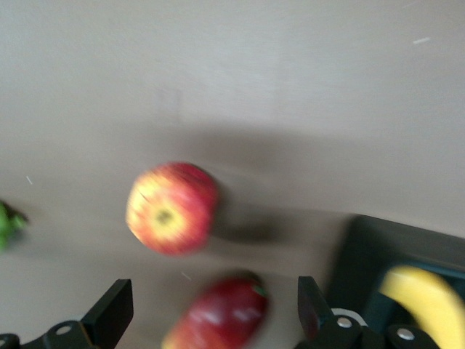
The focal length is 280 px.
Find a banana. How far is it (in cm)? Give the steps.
Pixel: (434, 305)
Endpoints: (416, 320), (449, 285)
Apparent size = √((449 - 416)² + (320 - 285)²) = 48 px
Actual size ≈ 4.3 cm
Depth = focal length × actual size / apparent size = 280 × 4.3 / 48 = 25.1 cm
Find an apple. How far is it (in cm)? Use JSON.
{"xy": [173, 196], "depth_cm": 21.0}
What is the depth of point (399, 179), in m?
0.257
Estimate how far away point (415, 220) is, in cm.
26.5
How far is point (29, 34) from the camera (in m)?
0.244
